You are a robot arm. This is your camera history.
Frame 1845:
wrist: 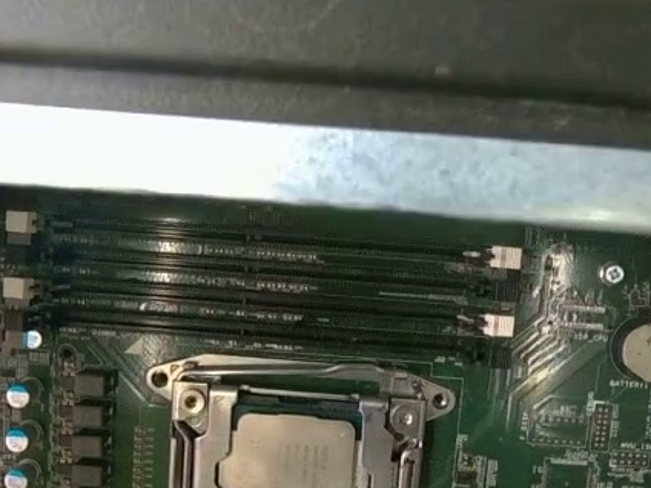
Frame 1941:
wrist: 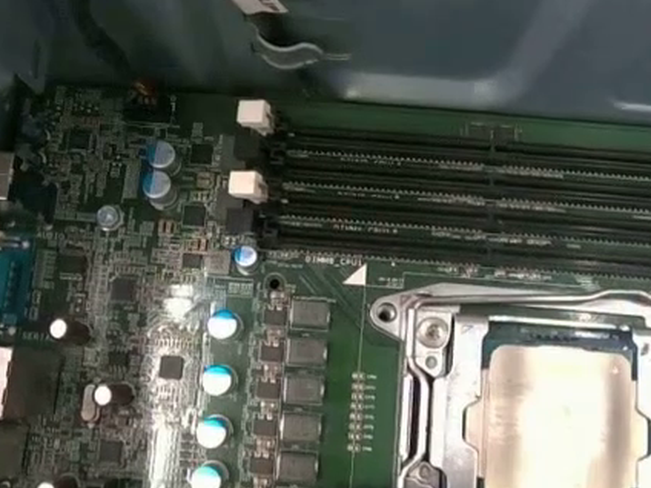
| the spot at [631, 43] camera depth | 15.2 centimetres |
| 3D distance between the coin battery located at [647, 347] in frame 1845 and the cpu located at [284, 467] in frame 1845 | 12.5 centimetres |
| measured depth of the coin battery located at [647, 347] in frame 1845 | 19.5 centimetres |
